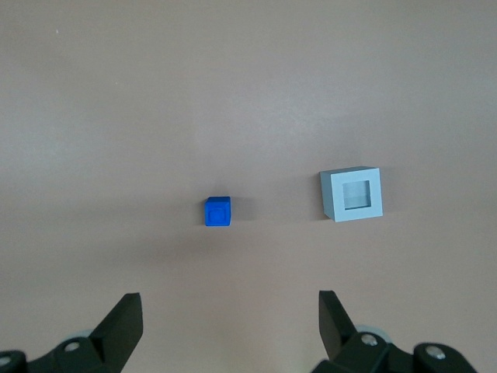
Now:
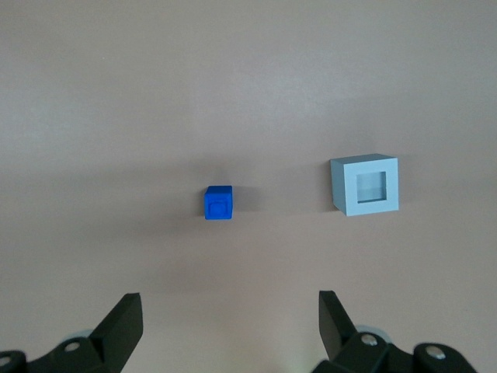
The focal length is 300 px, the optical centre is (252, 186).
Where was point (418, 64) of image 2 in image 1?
[395, 86]
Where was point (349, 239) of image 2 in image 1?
[339, 246]
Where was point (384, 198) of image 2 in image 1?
[369, 205]
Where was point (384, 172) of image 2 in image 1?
[367, 181]
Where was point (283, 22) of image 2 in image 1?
[275, 52]
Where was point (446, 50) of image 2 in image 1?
[419, 75]
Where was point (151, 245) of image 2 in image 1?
[154, 253]
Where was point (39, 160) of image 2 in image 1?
[54, 174]
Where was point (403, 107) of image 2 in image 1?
[383, 124]
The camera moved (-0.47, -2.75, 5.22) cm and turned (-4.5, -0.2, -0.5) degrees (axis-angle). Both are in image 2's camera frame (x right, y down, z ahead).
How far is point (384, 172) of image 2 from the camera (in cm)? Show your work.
In image 1: (367, 181)
Lens distortion: small
Without the rotation = (367, 181) rotated by (4.5, 0.2, 0.5) degrees = (369, 158)
Shift in x = 369 - 384 = -15 px
Pixels from centre = 369 - 252 = 117 px
Depth = (focal length × move right - pixels from centre × move ahead) / shift = (300 × (-0.47) - 117 × 5.22) / (-15) = (-141 - 610.74) / (-15) = -751.74 / (-15) = 50.1 cm
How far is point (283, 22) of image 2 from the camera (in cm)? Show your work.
In image 1: (275, 52)
Lens distortion: small
Without the rotation = (275, 52) rotated by (4.5, 0.2, 0.5) degrees = (278, 23)
Shift in x = 278 - 283 = -5 px, too small to triangulate
Depth ≈ 52.5 cm
